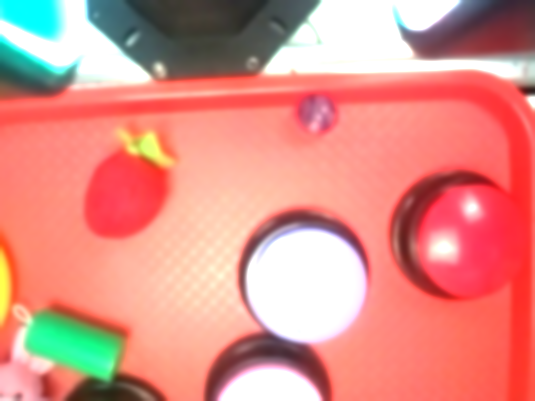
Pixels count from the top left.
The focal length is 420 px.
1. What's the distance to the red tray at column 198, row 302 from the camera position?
About 28.8 centimeters
